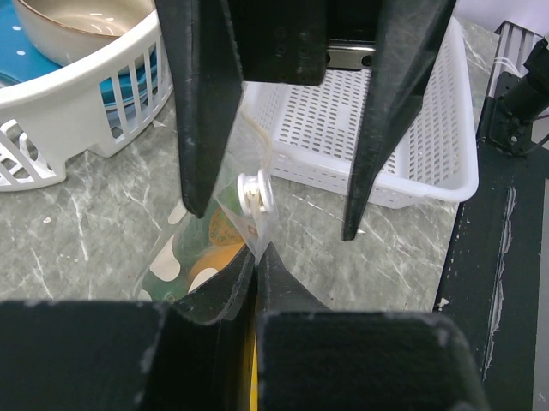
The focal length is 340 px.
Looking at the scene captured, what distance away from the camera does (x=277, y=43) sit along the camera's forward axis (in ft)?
0.473

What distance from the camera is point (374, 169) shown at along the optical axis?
0.103 m

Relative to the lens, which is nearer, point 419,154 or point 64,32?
point 64,32

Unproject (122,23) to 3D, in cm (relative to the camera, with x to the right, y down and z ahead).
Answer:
(-19.1, -23.4, 42.1)

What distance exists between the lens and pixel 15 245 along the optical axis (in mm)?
345

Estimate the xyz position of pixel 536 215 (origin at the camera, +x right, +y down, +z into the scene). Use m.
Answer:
(0.380, 0.011, 0.480)

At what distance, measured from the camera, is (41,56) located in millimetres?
356

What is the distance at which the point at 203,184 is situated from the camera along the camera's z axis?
12.6cm

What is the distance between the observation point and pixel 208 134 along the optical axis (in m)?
0.125

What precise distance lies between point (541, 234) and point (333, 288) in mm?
323

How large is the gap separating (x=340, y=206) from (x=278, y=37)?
0.314m

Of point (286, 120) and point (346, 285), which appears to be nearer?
point (346, 285)

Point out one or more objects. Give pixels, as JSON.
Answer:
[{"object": "white zip slider", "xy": [255, 191]}]

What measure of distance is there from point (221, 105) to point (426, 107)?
17.23 inches

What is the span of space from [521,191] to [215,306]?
57.2 cm

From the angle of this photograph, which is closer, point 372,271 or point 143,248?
point 143,248

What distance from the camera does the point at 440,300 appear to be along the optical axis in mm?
399

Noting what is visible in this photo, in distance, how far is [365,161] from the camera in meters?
0.102
